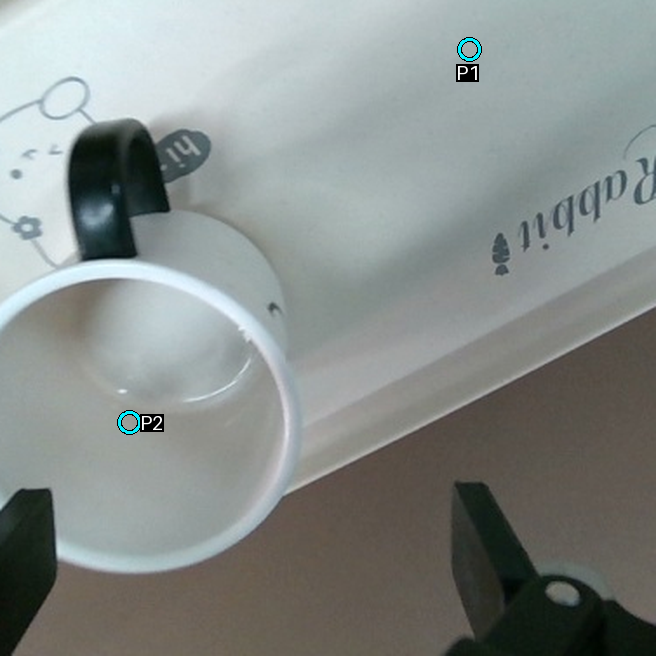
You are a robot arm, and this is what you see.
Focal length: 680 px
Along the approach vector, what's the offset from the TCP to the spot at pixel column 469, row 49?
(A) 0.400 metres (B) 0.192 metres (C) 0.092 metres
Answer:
C
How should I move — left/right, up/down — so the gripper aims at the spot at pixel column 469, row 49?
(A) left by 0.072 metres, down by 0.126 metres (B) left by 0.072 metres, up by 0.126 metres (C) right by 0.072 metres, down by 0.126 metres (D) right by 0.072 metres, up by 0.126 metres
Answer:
D
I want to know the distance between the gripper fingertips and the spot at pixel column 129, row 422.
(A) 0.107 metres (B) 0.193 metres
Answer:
A
